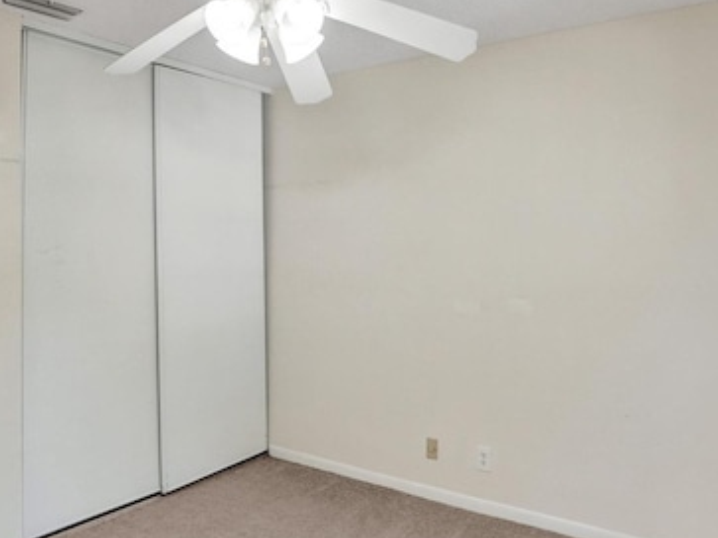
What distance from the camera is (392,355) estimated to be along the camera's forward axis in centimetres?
345

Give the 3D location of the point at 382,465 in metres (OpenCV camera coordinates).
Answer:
(0.13, 1.07, 3.51)

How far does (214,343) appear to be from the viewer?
3.61 m

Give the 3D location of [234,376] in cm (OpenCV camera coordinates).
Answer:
(-74, 63, 374)

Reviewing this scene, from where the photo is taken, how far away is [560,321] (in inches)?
115

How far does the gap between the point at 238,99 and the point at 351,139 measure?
74cm

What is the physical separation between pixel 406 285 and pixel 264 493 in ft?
4.36

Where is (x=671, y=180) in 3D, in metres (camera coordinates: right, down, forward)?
(1.27, -0.36, 2.64)

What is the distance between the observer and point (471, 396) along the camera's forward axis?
126 inches

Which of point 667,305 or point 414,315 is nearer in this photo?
point 667,305

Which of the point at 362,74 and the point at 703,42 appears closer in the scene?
the point at 703,42

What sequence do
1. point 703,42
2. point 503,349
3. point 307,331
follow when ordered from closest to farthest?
point 703,42 → point 503,349 → point 307,331

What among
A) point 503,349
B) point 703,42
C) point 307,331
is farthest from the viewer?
point 307,331

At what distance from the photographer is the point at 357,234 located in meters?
3.55

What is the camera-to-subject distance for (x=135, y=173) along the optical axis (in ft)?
10.4

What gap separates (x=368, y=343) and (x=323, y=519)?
941mm

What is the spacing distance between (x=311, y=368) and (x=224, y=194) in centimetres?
114

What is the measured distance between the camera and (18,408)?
8.71ft

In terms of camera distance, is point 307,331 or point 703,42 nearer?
point 703,42

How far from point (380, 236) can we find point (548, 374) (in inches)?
44.1

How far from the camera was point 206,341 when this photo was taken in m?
3.57

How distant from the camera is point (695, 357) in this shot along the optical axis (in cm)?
262

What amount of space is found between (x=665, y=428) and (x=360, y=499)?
150cm
